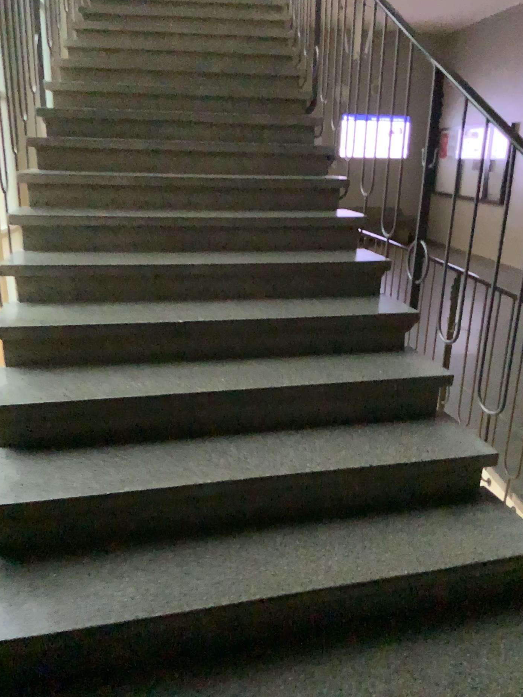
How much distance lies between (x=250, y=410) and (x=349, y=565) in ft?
2.08

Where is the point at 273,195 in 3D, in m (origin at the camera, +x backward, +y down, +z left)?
(-3.03, -0.78, -0.06)

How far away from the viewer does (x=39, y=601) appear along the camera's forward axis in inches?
57.4

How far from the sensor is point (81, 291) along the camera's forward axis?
238 cm

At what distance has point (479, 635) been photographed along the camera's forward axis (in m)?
1.60

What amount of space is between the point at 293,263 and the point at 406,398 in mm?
791

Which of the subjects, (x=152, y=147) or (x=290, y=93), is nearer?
(x=152, y=147)

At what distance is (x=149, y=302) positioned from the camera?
239cm

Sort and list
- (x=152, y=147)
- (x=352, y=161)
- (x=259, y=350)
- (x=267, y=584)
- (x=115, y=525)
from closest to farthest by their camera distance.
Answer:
(x=267, y=584) < (x=115, y=525) < (x=259, y=350) < (x=352, y=161) < (x=152, y=147)

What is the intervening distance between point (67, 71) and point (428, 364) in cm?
296

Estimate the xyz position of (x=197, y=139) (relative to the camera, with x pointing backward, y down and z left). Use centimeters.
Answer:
(-330, -116, 36)

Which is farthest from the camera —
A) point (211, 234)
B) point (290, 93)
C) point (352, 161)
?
point (290, 93)

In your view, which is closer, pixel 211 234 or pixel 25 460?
pixel 25 460

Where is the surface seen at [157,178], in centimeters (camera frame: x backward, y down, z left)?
(-300, -86, 52)

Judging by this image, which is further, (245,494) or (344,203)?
(344,203)

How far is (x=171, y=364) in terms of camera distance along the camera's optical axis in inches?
84.7

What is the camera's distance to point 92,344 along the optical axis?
2.19 metres

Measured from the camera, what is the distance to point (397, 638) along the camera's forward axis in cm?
158

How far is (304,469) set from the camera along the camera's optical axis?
1816 millimetres

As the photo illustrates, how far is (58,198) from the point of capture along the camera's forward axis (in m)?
2.84

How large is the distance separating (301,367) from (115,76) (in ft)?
8.52

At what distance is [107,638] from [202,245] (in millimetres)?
1678

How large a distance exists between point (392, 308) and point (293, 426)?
2.37 feet
